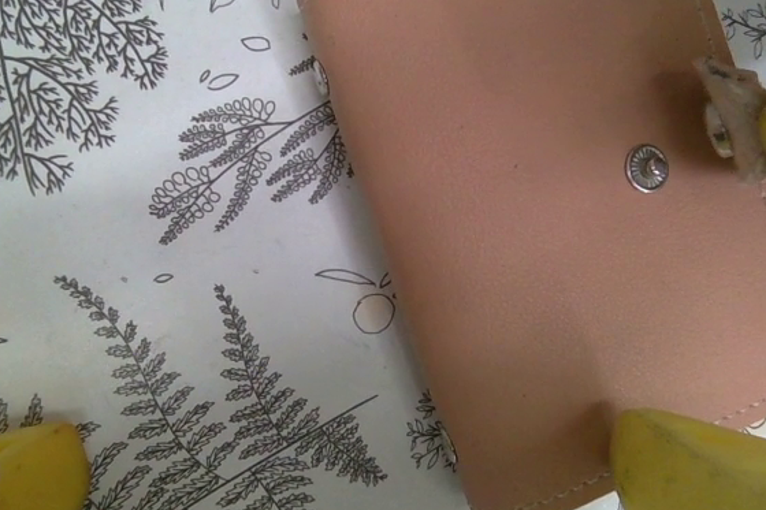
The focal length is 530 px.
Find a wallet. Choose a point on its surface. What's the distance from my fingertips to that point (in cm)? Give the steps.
Where the fingertips would meet: pixel (344, 441), depth: about 9.4 cm
Wallet: pixel (577, 246), depth: about 9.3 cm
Ahead = object depth - fingertip depth = 9.3 - 9.4 = -0.1 cm
Right of the fingertips: about 4.1 cm
Down from the fingertips: about -3.4 cm
Straight-line distance = sqrt(ahead^2 + right^2 + down^2) = sqrt((-0.1)^2 + 4.1^2 + (-3.4)^2) = 5.3 cm
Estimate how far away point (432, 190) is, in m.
0.092
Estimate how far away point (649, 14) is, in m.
0.098
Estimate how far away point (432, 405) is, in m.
0.107
